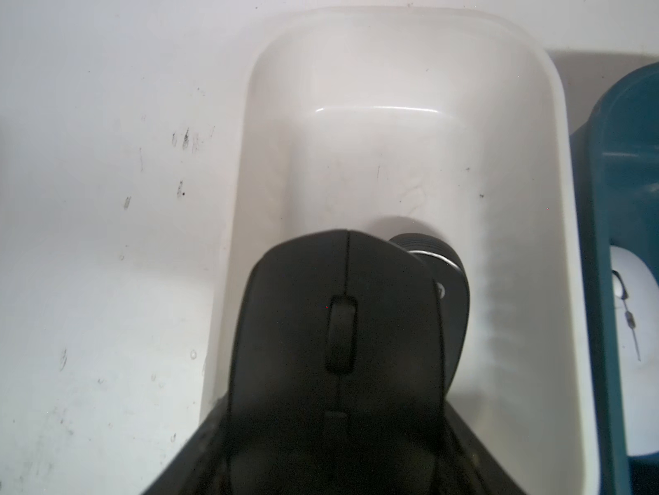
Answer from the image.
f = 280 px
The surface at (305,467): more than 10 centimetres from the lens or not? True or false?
False.
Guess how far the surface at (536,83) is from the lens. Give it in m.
0.143 metres.
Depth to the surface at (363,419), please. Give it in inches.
2.8 inches.
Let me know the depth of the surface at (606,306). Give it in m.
0.119 metres.
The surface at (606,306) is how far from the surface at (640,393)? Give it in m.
0.076 metres.
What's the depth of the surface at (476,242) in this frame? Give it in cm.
18.1 centimetres.
